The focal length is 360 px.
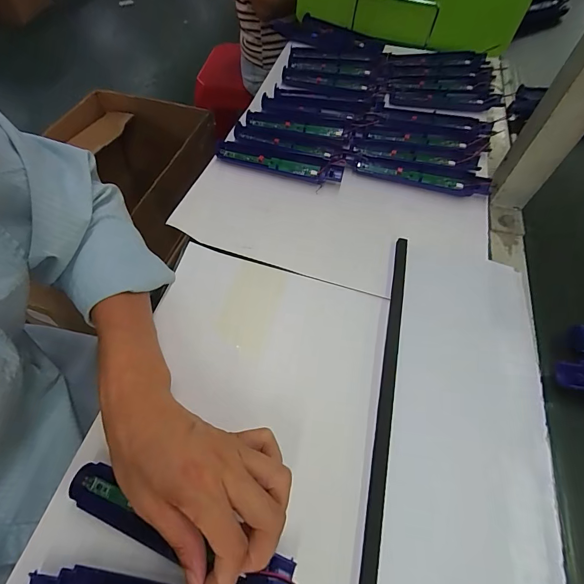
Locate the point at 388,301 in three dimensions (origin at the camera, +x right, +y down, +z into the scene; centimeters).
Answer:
(10.2, 0.8, 40.5)

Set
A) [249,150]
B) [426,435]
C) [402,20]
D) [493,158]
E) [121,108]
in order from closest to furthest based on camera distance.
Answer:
[426,435] → [249,150] → [493,158] → [402,20] → [121,108]

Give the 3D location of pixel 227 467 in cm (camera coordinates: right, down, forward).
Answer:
(-4.2, 11.1, 23.9)

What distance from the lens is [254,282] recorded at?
0.407m

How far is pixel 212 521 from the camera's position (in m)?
0.224

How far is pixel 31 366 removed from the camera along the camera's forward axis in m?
0.361

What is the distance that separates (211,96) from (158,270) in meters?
0.993

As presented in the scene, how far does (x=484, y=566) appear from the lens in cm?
30.5

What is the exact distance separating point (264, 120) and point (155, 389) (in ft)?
1.402

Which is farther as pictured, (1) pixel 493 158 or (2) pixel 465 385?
(1) pixel 493 158

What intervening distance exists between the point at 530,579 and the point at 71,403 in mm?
439

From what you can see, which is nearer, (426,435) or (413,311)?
(426,435)

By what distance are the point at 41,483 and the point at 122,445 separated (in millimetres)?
204

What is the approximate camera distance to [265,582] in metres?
0.264

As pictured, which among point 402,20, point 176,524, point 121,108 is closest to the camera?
point 176,524

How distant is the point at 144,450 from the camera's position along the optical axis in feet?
0.773

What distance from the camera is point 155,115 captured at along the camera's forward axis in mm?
987

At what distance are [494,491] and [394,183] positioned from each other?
35.4 centimetres

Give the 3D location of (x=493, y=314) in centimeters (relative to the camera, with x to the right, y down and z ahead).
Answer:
(20.2, 2.0, 39.4)

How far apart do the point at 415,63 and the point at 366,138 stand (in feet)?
0.864

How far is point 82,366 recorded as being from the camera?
449 millimetres

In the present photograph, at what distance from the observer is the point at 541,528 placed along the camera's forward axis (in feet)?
1.029

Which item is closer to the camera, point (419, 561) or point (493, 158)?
point (419, 561)
